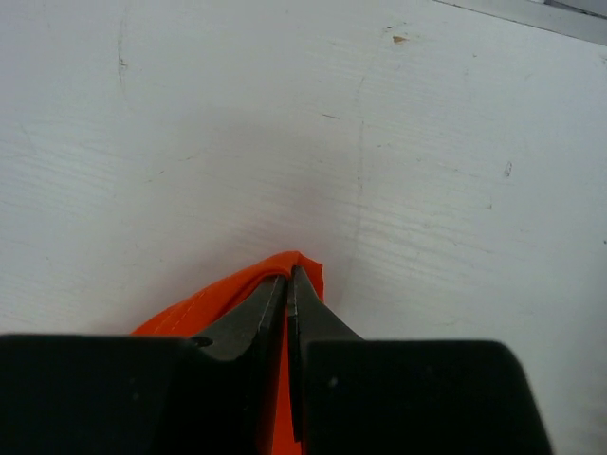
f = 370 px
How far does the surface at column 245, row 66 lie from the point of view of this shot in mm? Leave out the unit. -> 177
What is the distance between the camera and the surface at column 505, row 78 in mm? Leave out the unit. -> 173
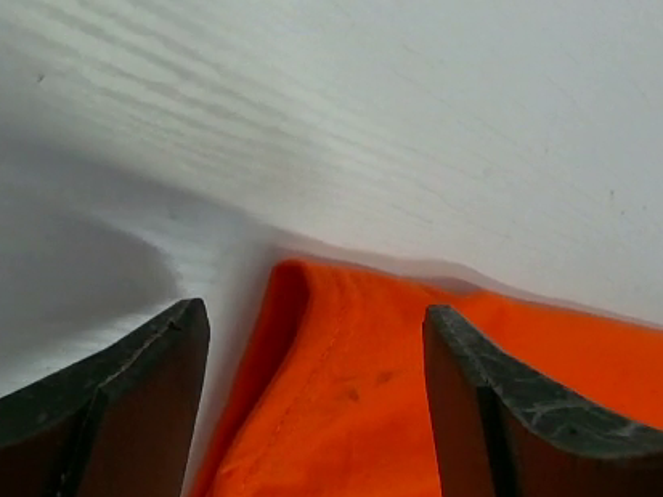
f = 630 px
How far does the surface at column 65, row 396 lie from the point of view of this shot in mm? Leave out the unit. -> 90
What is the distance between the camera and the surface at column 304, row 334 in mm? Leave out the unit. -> 168
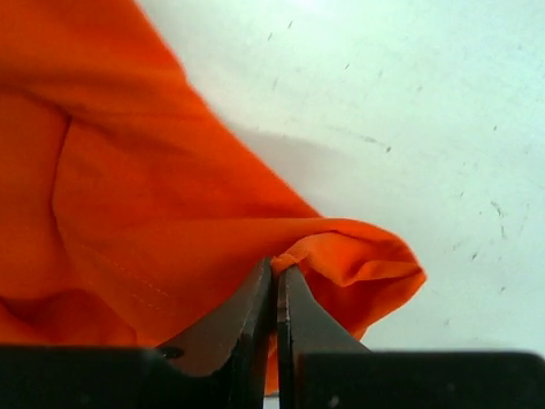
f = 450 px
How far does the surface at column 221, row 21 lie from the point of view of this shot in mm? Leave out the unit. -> 192
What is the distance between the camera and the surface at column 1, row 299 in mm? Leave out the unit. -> 195
